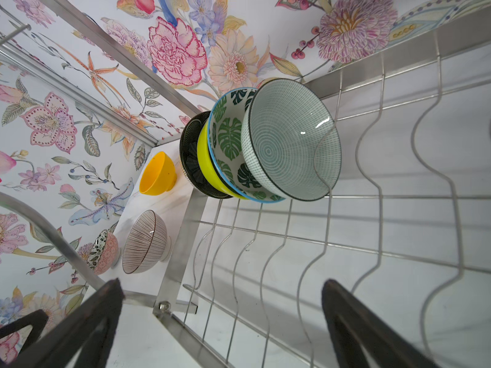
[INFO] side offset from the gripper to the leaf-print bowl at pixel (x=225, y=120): right: 1.1 centimeters
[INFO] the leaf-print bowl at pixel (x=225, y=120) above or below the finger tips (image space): above
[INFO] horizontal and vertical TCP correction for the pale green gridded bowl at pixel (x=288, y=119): right: 7.7 centimeters, up: 3.8 centimeters
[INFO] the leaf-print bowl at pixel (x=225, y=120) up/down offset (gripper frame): up: 3.1 centimeters
